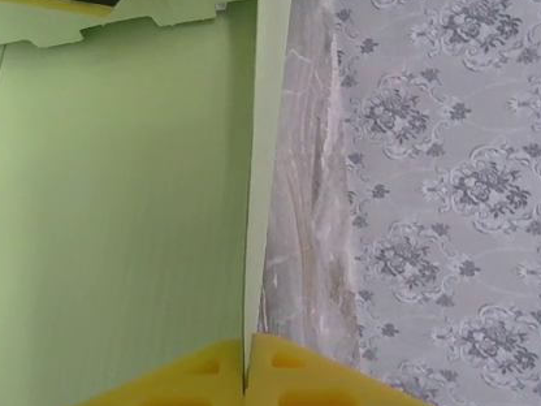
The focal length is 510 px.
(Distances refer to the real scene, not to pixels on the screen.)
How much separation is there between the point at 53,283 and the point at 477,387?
0.353 meters

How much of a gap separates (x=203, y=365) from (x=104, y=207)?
0.082 m

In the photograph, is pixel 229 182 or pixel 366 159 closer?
pixel 229 182

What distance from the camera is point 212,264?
0.137 metres

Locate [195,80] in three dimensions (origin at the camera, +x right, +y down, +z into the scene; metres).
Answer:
(-0.022, -0.037, 0.149)

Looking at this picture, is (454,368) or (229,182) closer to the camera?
(229,182)

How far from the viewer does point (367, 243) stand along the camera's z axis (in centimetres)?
43.0

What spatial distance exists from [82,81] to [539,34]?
0.304 metres

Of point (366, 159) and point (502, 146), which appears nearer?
point (502, 146)

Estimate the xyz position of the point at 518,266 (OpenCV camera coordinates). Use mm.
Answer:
(173, 44, 370)

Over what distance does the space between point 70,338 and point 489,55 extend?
0.327 m

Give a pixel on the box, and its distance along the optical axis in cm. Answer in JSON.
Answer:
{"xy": [105, 197], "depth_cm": 15.0}

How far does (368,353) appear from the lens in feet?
1.466

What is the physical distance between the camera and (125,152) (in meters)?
0.150

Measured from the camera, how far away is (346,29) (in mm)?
405

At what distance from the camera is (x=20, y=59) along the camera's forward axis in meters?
0.163

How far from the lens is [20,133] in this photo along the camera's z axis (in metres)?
0.160

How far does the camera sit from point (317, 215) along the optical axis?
0.363 m
